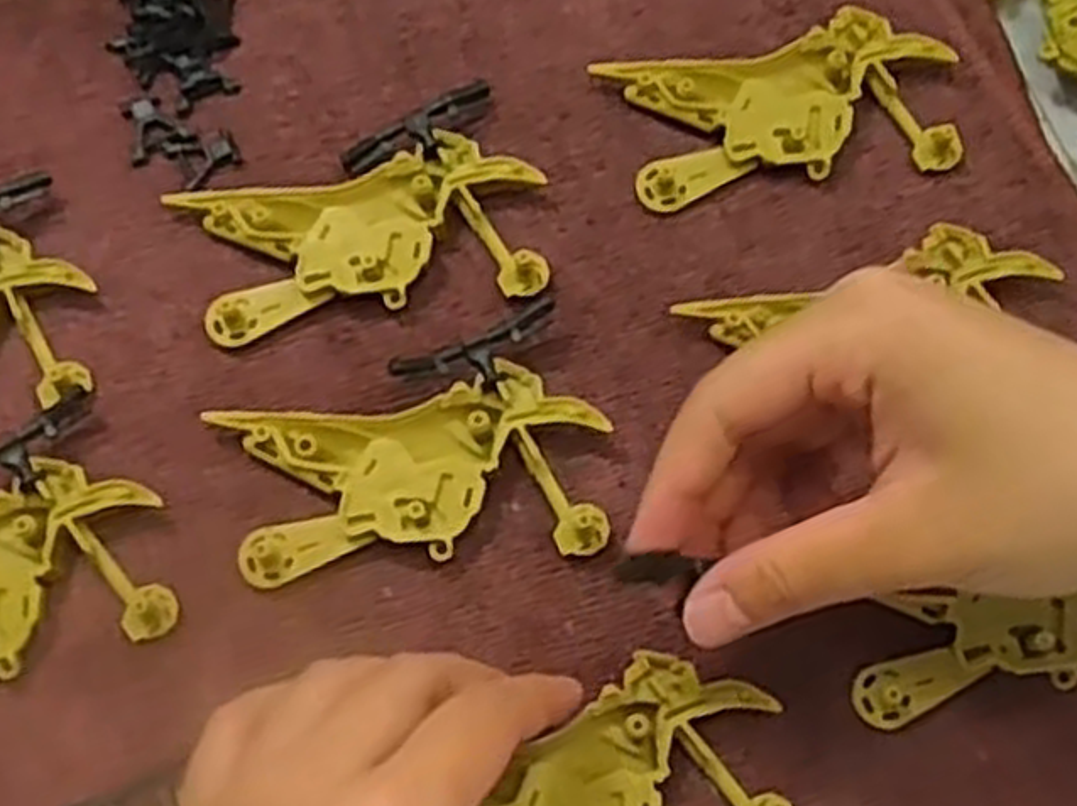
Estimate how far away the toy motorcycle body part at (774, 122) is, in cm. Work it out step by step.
Opposite edges: (627, 101), (957, 53)
True size ~ 10.0 cm
Size in the image = sqrt((957 - 627)**2 + (101 - 53)**2) = 333 px
Focal length ~ 1230 px
Distance = focal length * true size / size in the image = 1230 * 10.0 / 333 = 36.9 cm
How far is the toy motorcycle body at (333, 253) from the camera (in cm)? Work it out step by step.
Opposite edges: (211, 235), (547, 178)
True size ~ 9.8 cm
Size in the image = sqrt((547 - 211)**2 + (235 - 178)**2) = 341 px
Distance = focal length * true size / size in the image = 1230 * 9.8 / 341 = 35.3 cm
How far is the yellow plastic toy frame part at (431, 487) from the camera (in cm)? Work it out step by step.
Opposite edges: (250, 456), (611, 421)
True size ~ 9.8 cm
Size in the image = sqrt((611 - 250)**2 + (456 - 421)**2) = 363 px
Distance = focal length * true size / size in the image = 1230 * 9.8 / 363 = 33.2 cm
